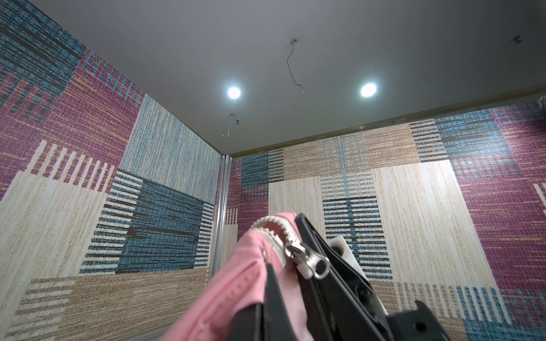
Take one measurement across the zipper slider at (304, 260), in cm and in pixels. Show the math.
True span: about 1.4 cm
Opposite edges: (299, 270), (312, 249)
Apparent span = sqrt((312 - 299)^2 + (270 - 249)^2) = 25 px
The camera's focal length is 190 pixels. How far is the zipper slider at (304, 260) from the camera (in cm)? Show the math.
Distance from the camera = focal length * true span / apparent span = 190 * 1.4 / 25 = 10.6 cm
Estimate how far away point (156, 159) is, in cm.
55.7
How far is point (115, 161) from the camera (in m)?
0.46
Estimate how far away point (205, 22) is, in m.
1.45
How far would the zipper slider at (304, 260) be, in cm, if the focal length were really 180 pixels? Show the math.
Distance from the camera = focal length * true span / apparent span = 180 * 1.4 / 25 = 10.1 cm
